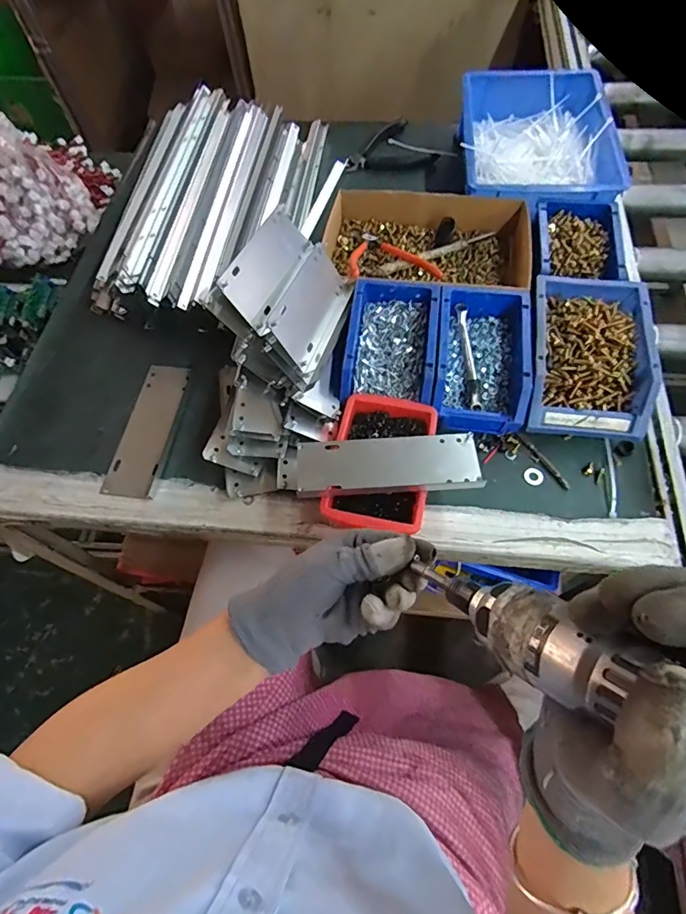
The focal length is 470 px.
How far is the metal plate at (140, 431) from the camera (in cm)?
56.2
